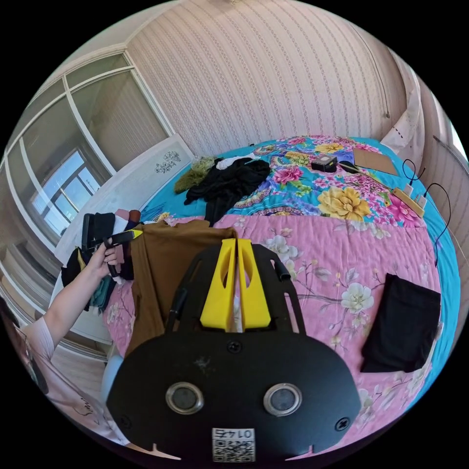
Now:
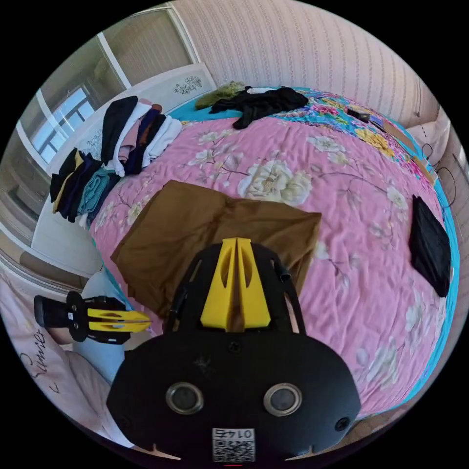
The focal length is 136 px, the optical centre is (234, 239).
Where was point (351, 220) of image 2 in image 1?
hidden
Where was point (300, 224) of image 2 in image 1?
hidden
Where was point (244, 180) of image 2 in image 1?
hidden
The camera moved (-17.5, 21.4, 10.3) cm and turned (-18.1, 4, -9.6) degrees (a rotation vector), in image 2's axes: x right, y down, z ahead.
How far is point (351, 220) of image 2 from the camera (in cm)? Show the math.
Match in image 1: hidden, so can't triangulate
Estimated depth ~ 21.2 cm
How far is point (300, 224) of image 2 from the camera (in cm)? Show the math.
Match in image 1: hidden, so can't triangulate
Estimated depth ~ 22.7 cm
